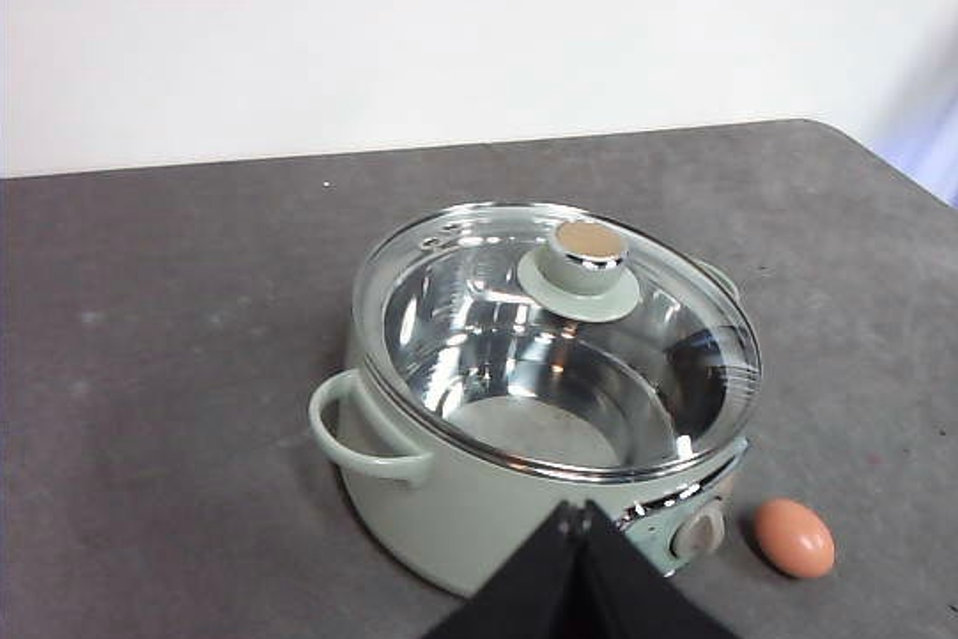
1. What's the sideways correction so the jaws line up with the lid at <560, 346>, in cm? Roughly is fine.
The left/right displacement of the lid at <560, 346> relative to the tool tip is 1 centimetre left.
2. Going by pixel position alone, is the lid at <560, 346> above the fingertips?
Yes.
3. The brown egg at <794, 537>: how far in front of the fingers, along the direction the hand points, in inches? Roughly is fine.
Looking down the gripper's axis, the fingertips are behind the brown egg at <794, 537> by 13 inches.
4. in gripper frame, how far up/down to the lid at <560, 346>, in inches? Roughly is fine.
The up/down move of the end effector in its own frame that lines it up with the lid at <560, 346> is 4 inches down.
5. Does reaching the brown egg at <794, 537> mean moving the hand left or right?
Aligning the TCP with the brown egg at <794, 537> requires a shift to the right.
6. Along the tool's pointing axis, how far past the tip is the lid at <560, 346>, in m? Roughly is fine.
Measured along the approach axis, the fingertips are short of the lid at <560, 346> by 0.42 metres.
